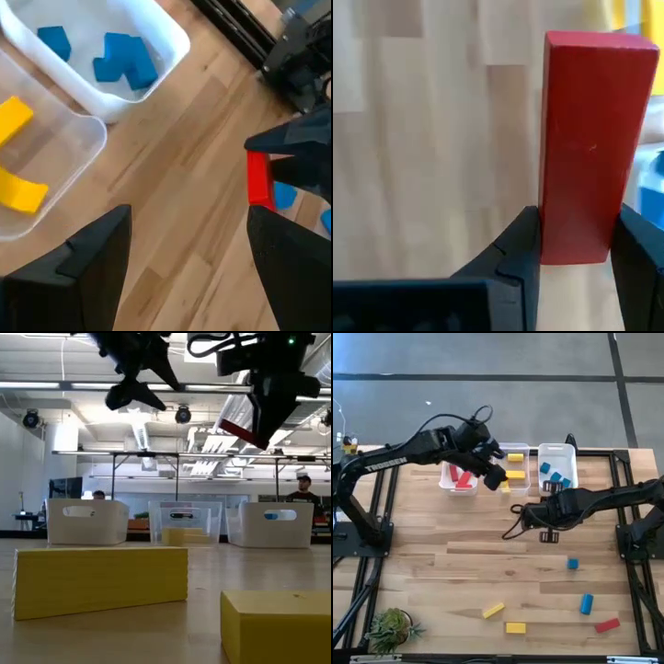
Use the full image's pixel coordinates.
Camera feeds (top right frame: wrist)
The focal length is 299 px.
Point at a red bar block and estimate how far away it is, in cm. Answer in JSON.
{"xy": [593, 138], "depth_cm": 7.9}
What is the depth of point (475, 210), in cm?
25.5
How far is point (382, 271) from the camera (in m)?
0.227
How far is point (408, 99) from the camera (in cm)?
21.8
